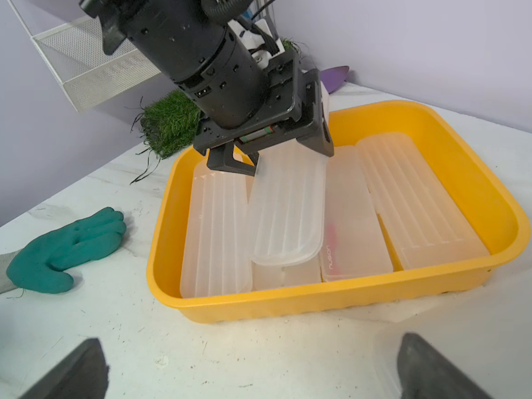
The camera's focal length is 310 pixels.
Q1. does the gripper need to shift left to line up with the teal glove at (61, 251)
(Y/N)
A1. Y.

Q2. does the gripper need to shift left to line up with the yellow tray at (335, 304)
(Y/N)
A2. N.

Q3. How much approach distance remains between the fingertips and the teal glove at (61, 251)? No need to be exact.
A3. 28cm.

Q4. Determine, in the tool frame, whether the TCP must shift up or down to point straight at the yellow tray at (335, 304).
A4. Down.

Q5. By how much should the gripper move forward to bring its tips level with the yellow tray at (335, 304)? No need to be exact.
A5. 16cm.

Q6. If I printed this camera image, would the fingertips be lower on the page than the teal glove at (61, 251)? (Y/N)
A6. Y.

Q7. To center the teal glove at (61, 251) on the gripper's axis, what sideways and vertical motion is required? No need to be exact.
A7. Left 27cm, down 19cm.

